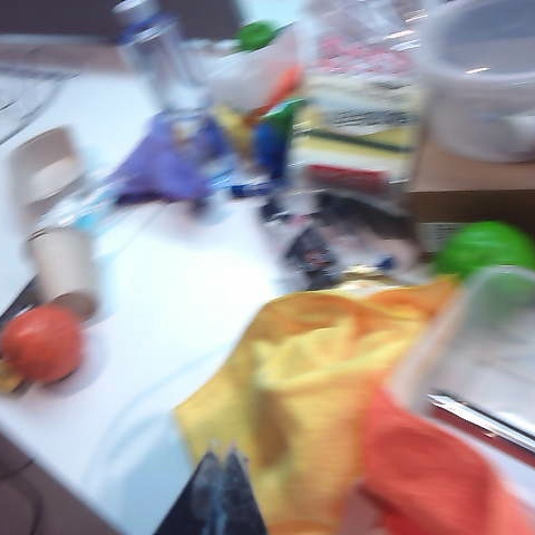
how far left right up down to get on the orange cloth at (440, 489)
Report lengths in cm. Reply in plain English.
Answer:
The move is 10.1 centimetres to the right and 16.3 centimetres down.
How far forward is the orange cloth at (440, 489), measured from the fingertips along where the gripper points, in cm? Reply in plain English.
Answer:
11.0 centimetres.
